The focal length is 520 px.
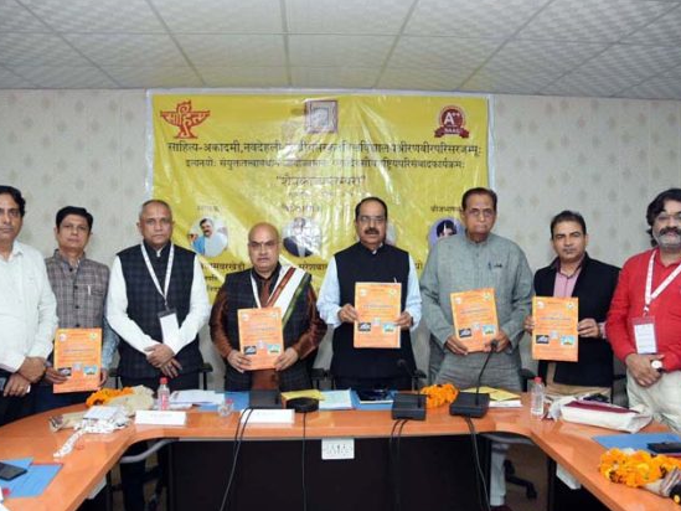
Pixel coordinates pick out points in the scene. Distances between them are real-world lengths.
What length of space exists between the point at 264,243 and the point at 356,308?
0.64 metres

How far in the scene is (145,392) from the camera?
259 cm

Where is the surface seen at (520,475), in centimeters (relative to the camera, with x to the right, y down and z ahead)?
(129, 158, 378)

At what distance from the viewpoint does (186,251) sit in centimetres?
320

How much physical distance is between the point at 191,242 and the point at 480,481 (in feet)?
8.93

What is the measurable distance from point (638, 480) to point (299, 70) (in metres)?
3.15

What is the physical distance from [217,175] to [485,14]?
7.48 ft

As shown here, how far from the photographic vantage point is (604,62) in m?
3.58

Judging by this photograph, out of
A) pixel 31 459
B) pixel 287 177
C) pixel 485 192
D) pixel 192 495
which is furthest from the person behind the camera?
pixel 287 177

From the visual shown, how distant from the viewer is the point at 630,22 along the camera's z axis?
117 inches

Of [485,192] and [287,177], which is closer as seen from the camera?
[485,192]

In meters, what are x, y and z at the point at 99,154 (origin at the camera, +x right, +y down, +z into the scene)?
(-1.91, -0.80, 4.14)

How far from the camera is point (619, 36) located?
10.3 ft

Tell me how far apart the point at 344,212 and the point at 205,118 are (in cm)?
132

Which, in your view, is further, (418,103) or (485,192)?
(418,103)

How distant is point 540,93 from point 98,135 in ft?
11.7

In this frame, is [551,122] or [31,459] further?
[551,122]

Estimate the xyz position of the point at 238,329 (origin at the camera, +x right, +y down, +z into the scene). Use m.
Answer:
(-0.56, 0.41, 2.87)

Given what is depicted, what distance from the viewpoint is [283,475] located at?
252 cm

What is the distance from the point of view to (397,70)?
12.2 ft

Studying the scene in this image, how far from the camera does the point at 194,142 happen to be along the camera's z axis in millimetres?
4115

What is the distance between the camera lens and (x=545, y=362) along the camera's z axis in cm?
337

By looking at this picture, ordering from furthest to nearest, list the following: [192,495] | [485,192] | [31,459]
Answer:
[485,192] > [192,495] > [31,459]
